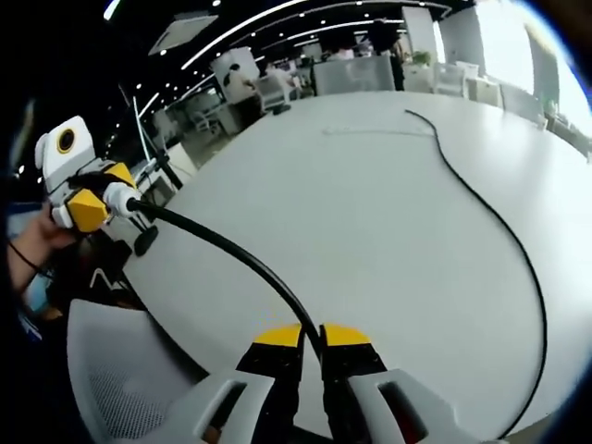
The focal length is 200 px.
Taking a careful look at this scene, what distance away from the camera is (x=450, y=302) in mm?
153

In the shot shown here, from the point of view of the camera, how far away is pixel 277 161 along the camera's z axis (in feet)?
1.49

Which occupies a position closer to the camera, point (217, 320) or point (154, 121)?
point (217, 320)

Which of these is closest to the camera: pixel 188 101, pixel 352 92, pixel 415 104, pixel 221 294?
pixel 221 294

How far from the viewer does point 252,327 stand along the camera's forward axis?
0.20 m

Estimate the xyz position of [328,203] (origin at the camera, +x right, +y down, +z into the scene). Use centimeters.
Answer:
(3.7, -4.0, 30.1)

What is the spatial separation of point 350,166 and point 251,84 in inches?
128.61

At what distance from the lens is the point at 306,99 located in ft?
3.13

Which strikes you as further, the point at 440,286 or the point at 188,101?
the point at 188,101

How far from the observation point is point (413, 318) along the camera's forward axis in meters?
0.16

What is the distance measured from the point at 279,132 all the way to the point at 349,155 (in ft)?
1.12

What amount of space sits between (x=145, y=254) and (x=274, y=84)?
274.8 centimetres

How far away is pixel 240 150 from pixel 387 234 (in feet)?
1.87

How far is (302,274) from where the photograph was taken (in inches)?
9.11

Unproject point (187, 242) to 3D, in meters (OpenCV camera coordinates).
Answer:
(-0.241, 0.026, 0.347)

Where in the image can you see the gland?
(117,198)

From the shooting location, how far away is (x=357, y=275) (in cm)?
21.1

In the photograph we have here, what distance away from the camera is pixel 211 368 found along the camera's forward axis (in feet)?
0.56

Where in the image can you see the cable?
(232, 251)
